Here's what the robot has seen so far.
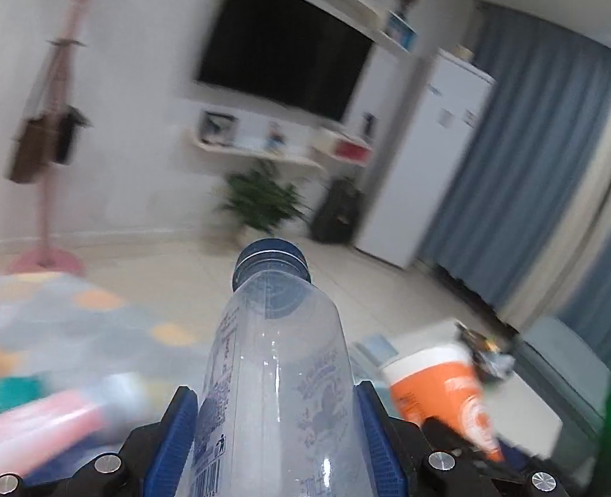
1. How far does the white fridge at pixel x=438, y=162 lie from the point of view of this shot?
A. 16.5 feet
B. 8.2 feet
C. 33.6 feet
B
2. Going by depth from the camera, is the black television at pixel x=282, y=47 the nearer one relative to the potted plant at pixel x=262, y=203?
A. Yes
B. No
A
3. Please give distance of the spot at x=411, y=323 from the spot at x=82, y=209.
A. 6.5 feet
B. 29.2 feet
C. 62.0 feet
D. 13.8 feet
A
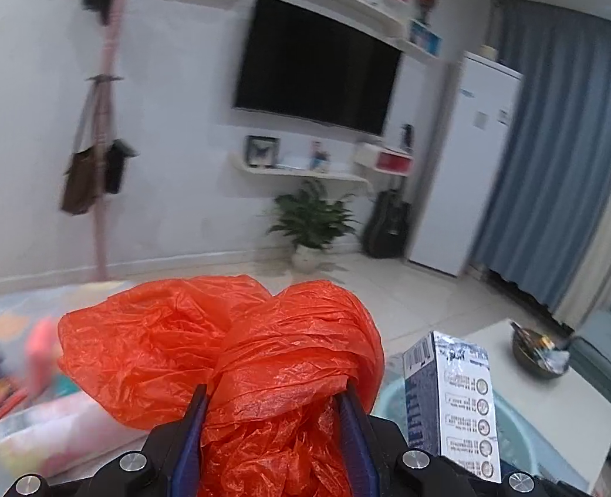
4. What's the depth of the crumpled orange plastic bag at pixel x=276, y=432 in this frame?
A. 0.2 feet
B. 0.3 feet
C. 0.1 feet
B
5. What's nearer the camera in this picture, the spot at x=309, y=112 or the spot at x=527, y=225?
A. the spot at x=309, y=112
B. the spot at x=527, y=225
A
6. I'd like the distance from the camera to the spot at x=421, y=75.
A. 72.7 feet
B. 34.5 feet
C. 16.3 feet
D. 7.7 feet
D
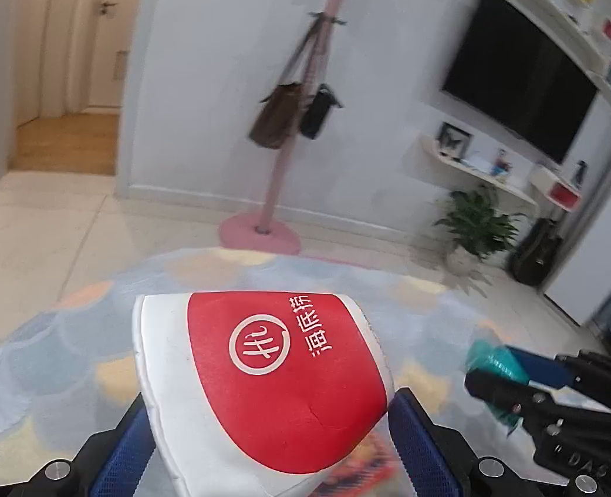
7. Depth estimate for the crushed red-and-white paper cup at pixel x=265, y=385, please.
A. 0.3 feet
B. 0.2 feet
A
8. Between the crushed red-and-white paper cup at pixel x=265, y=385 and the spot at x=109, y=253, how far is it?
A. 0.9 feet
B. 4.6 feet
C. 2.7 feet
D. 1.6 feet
B
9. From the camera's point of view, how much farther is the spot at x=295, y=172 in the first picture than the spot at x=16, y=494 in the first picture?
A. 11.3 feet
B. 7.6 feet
B
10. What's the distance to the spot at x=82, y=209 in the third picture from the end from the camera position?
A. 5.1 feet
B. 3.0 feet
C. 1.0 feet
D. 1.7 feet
A
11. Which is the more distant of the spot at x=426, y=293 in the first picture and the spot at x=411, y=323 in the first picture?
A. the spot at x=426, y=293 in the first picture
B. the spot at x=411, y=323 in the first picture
A
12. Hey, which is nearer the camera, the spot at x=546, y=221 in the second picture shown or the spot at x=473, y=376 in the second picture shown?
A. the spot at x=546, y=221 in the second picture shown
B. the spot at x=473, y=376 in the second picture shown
B
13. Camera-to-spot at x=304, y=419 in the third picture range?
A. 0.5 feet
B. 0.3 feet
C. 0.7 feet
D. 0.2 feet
B
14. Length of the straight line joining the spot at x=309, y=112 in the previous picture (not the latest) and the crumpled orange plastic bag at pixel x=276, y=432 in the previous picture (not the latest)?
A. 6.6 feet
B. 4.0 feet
A
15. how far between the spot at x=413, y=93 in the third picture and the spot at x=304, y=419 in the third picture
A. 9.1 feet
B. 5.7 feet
B
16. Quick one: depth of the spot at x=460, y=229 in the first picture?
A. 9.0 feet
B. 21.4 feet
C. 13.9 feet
A
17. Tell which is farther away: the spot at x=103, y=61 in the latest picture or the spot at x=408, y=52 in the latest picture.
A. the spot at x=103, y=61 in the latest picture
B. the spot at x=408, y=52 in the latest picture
A
